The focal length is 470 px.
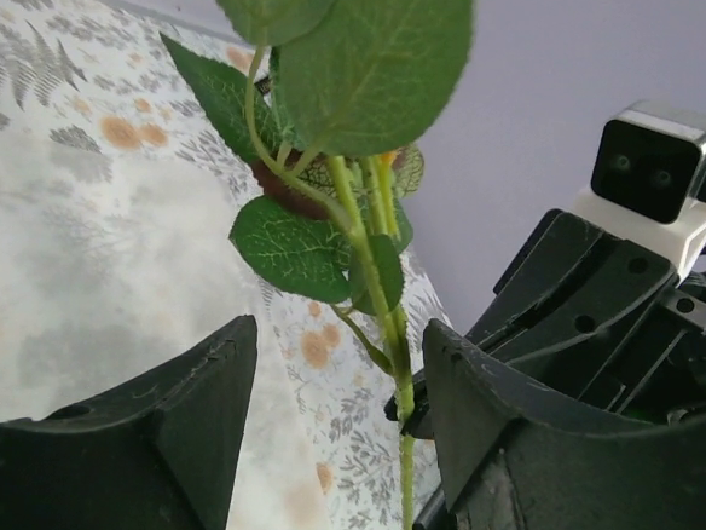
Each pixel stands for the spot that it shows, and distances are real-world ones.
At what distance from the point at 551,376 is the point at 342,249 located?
128 millimetres

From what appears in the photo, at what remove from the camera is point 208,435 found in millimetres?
97

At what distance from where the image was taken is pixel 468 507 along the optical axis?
0.10m

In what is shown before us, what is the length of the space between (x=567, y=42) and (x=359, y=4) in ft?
2.68

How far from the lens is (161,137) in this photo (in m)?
0.52

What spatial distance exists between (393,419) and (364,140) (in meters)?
0.11

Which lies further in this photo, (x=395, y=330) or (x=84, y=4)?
(x=84, y=4)

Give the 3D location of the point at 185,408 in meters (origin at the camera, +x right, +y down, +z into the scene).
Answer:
(-0.030, 0.026, 0.084)

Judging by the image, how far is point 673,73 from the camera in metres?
0.68

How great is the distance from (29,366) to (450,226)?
0.70 m

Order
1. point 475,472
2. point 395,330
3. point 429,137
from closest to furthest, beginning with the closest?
point 475,472
point 395,330
point 429,137

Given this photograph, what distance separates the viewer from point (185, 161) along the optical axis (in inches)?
20.81

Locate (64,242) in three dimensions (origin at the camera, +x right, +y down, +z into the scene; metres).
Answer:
(-0.239, -0.019, 0.382)

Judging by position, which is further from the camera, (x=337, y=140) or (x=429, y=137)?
(x=429, y=137)

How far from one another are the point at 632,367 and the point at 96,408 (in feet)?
0.67

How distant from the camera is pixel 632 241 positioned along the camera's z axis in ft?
0.70

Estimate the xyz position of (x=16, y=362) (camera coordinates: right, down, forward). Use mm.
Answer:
(-234, 68, 319)

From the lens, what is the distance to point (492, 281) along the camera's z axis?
0.85 m

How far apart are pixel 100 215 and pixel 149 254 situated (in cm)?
5.4

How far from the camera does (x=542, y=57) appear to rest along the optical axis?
0.76 m

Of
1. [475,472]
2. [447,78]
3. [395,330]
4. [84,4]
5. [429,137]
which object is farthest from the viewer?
[429,137]

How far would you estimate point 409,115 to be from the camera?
0.235ft

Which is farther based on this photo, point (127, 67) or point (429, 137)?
point (429, 137)
